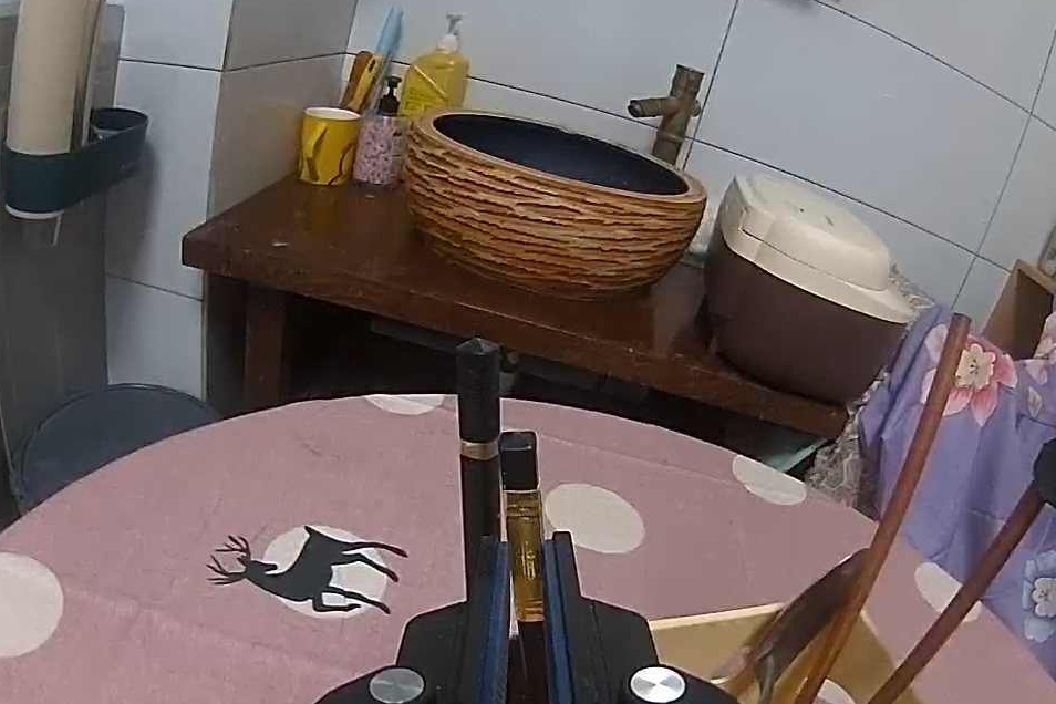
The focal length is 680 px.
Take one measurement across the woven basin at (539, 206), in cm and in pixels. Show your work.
True size ≈ 33.7 cm
Edges: (405, 164), (683, 252)
Apparent size = √((683 - 405)² + (252 - 164)²) = 292 px
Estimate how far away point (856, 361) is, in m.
0.679
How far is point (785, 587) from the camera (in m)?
0.442
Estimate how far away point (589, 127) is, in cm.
104.5
